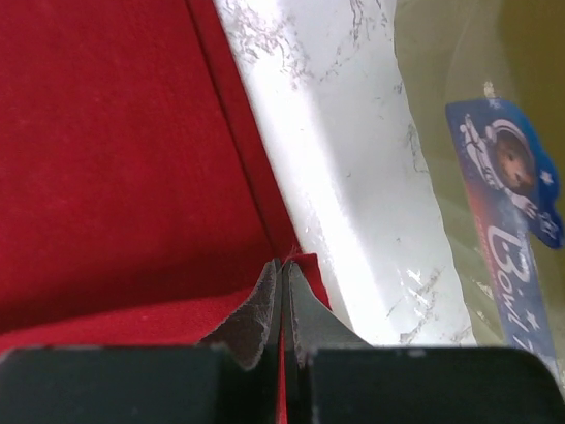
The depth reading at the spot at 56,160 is 17.2 cm.
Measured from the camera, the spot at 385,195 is 18.5 cm away.
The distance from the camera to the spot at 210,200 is 17.9 cm.
